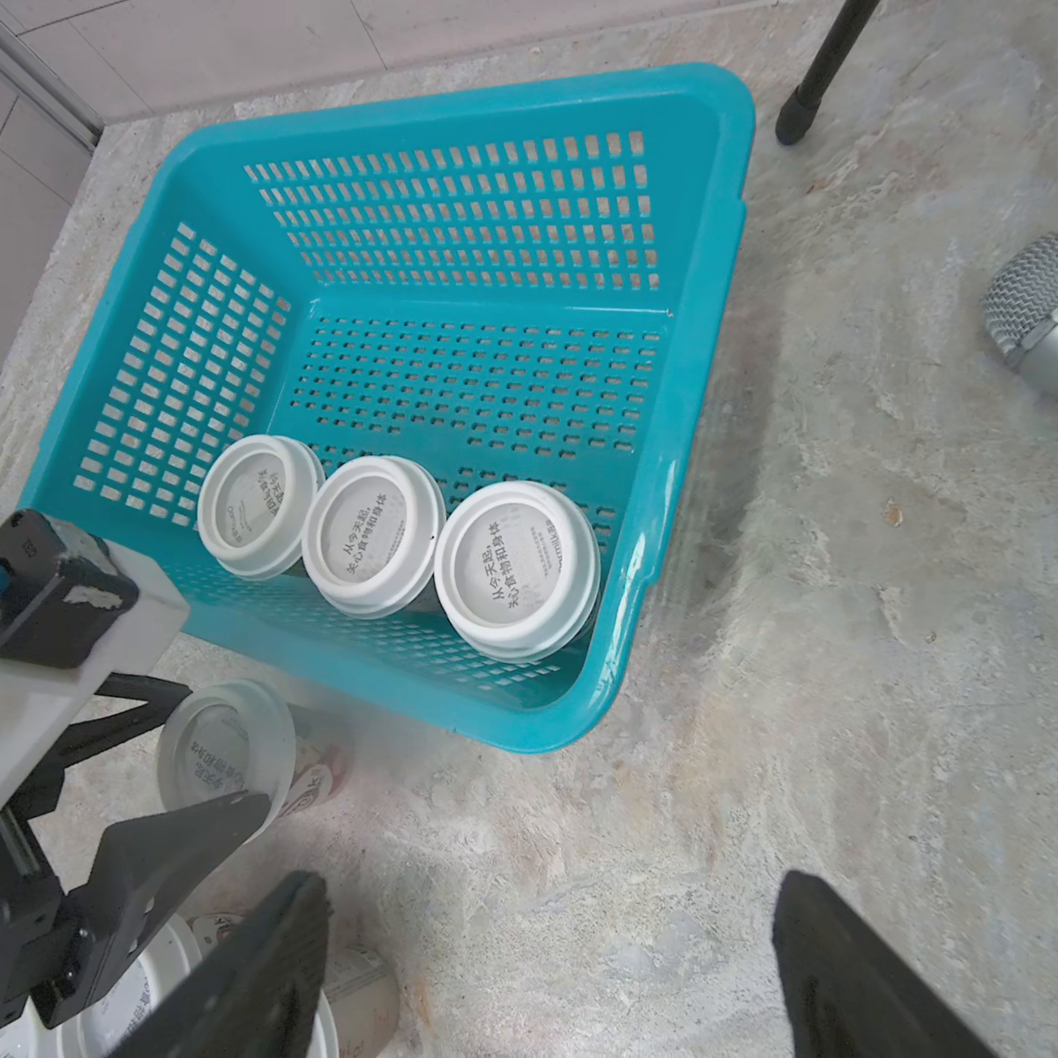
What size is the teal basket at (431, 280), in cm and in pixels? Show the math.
True size ≈ 26.4 cm
Edges: (292, 673), (497, 88)
Size in the image = √((497 - 292)² + (673 - 88)²) = 620 px
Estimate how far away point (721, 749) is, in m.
0.28
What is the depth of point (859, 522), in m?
0.28
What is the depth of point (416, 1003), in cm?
29.6
